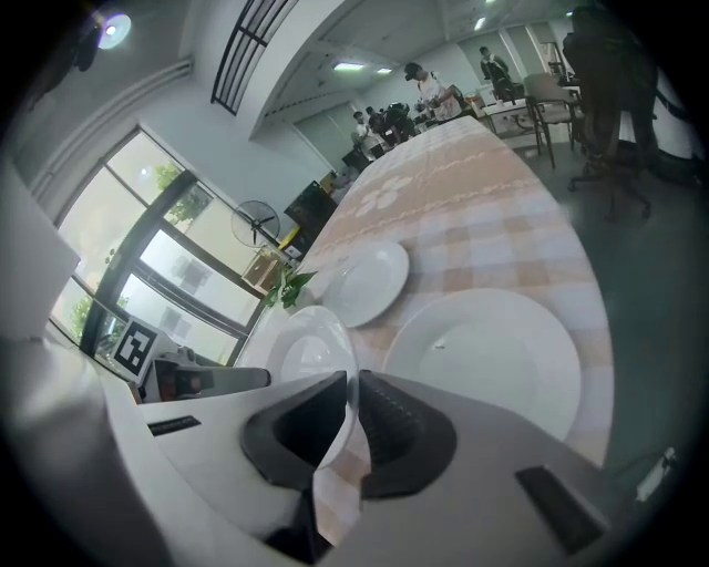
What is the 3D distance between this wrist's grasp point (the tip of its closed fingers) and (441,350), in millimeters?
84

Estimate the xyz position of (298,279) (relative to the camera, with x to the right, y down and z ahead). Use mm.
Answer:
(-97, -9, 268)

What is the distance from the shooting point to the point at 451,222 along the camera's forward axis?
208 millimetres

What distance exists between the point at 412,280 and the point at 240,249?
3.149 metres

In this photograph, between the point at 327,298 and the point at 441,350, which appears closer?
the point at 441,350

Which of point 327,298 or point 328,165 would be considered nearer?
point 327,298

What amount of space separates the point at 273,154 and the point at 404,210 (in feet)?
12.218

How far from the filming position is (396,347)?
150mm

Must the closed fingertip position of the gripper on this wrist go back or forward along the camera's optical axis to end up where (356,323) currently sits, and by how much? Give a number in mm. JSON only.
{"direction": "forward", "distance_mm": 94}

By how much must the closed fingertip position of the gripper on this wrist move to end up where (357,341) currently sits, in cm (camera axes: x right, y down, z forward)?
(0.8, 1.7, 9.2)

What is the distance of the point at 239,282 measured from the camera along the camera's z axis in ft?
8.023

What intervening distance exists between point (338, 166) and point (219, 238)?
3.265 meters

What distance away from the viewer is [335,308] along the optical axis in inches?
10.08

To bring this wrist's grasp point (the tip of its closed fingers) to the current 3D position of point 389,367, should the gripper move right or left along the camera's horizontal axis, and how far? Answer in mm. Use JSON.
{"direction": "right", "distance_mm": 37}

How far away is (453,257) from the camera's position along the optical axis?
178 millimetres

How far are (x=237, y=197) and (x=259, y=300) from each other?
5.909 feet

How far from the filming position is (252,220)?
7.354 feet

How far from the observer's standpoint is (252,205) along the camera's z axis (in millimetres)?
2264

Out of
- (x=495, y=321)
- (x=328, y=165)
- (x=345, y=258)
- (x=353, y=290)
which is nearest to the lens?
(x=495, y=321)

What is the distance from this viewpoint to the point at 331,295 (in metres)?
0.281

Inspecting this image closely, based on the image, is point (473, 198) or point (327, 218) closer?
point (473, 198)

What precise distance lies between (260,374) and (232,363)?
3051mm

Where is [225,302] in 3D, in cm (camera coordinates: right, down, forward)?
(-213.4, 28.9, 227.9)

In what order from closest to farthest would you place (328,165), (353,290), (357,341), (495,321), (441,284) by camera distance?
(495,321) → (441,284) → (357,341) → (353,290) → (328,165)

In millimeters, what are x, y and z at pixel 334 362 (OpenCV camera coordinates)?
(-19, 64, 129)

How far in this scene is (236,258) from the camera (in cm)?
244.1

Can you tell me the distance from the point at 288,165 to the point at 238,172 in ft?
3.354
